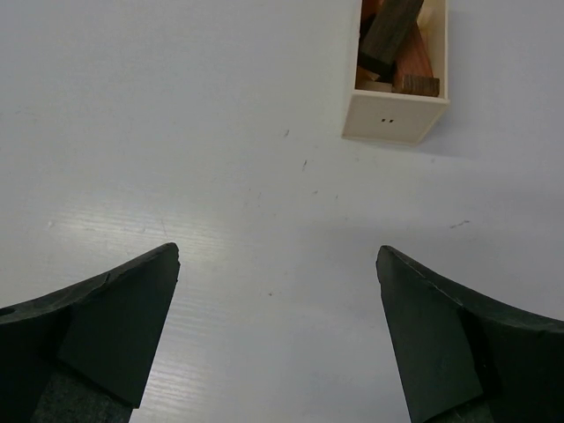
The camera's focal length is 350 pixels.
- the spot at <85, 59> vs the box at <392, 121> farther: the spot at <85, 59>
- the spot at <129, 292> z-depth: 10.6 cm
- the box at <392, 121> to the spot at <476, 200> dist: 10.8 cm
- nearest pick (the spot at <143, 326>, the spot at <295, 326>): the spot at <143, 326>
